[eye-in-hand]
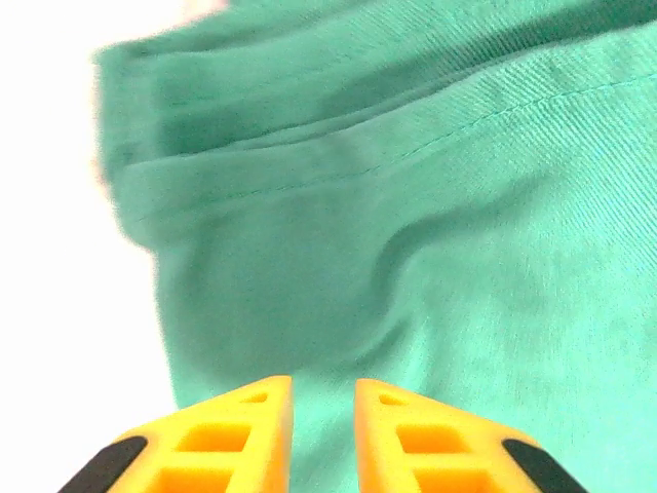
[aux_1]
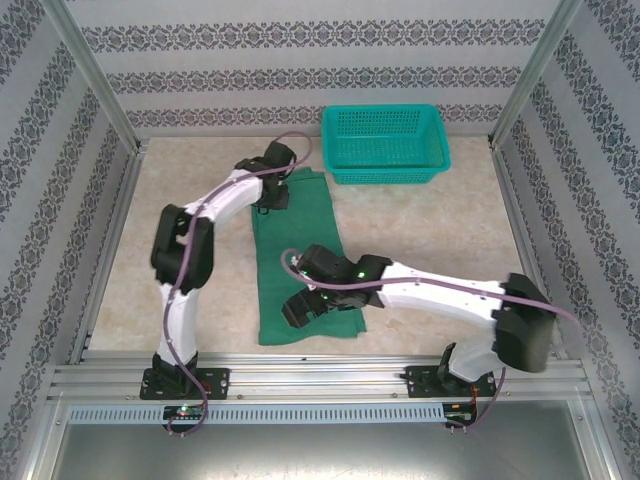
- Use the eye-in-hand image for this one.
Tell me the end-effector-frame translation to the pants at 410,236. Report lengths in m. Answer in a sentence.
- To bring the fingertips to the pants at 410,236, the gripper must move 0.030 m to the right, 0.015 m up and 0.059 m forward.
